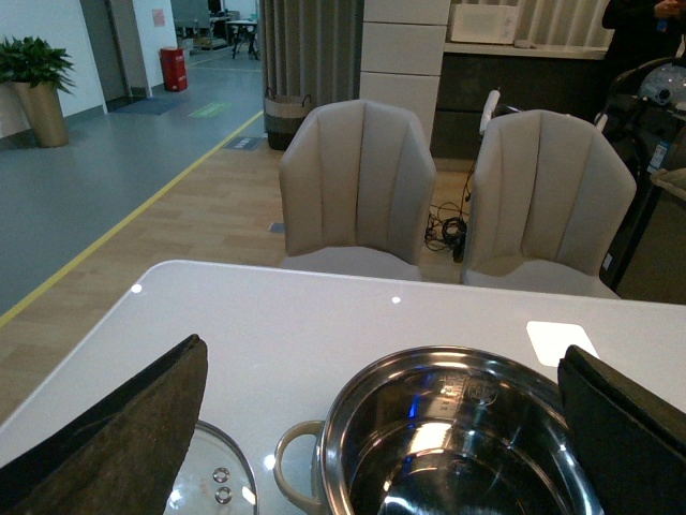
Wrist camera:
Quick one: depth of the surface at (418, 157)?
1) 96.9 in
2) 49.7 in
2) 49.7 in

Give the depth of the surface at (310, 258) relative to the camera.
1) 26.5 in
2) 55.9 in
2) 55.9 in

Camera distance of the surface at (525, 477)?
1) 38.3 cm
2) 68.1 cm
1) 38.3 cm

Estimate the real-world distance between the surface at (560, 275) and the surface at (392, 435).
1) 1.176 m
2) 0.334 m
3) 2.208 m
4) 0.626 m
1) 1.176 m

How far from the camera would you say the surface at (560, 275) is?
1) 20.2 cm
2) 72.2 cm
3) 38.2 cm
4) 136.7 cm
4) 136.7 cm

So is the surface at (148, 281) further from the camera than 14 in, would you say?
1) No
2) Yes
2) Yes

